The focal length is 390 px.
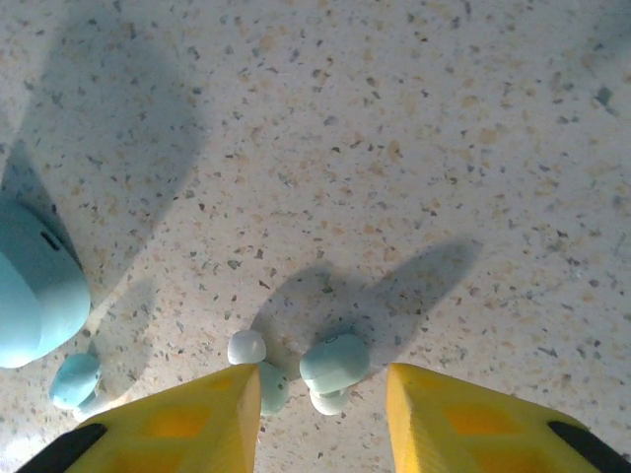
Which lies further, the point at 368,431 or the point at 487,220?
the point at 368,431

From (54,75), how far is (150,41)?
0.038 meters

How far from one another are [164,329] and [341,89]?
101mm

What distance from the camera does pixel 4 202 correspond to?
0.133 meters

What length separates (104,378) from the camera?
0.150 meters

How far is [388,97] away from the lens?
104mm

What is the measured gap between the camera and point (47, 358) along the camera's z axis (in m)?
0.155

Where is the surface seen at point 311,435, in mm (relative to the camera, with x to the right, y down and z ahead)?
(-2, 67, 133)

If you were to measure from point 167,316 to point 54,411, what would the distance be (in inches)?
3.01

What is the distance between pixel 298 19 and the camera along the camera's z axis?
105mm

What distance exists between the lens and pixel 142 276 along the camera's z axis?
5.34 inches

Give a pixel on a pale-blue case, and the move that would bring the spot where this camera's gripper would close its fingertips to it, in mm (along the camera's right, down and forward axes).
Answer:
(35, 291), offset (-89, -19, 25)

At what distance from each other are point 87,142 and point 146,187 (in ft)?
0.086

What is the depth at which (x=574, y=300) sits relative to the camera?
104 mm

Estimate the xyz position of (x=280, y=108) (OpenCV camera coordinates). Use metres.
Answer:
(-0.011, -0.038, 0.112)

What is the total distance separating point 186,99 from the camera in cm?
11.8

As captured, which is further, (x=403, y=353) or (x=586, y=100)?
(x=403, y=353)
